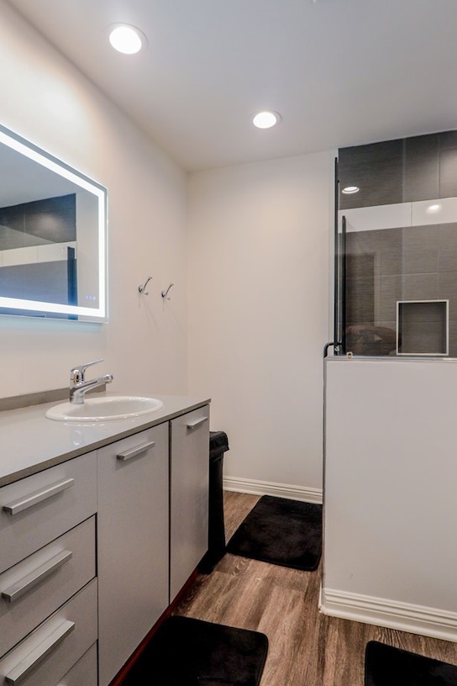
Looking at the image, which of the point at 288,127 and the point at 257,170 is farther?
the point at 257,170

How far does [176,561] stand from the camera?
4.99ft

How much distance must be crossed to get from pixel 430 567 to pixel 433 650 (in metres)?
0.28

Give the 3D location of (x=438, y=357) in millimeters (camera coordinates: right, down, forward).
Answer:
(886, 63, 1593)

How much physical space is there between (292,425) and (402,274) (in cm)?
130

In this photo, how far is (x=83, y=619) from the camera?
38.9 inches

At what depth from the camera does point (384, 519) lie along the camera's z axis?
1.56 metres

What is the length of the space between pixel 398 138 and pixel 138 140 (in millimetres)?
1703

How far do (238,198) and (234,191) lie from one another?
0.07 m

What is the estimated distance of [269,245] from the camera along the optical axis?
2.87 m

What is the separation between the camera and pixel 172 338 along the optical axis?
284 cm

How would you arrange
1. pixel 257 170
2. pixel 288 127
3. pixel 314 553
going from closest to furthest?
pixel 314 553 → pixel 288 127 → pixel 257 170

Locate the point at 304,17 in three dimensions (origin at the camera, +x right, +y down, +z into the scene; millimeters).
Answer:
(321, -1379, 1611)

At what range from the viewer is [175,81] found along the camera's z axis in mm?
1983

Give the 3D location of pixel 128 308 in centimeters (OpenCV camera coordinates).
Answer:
(-61, -21, 227)

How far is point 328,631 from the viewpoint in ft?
4.93

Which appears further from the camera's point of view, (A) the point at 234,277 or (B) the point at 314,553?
(A) the point at 234,277

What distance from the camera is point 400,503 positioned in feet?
5.05

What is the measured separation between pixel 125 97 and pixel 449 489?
250 cm

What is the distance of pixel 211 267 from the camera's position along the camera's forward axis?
303 cm

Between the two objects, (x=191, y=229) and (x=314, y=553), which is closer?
(x=314, y=553)

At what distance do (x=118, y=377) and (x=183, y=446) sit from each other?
787 mm

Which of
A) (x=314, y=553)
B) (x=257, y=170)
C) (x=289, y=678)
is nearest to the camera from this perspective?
(x=289, y=678)
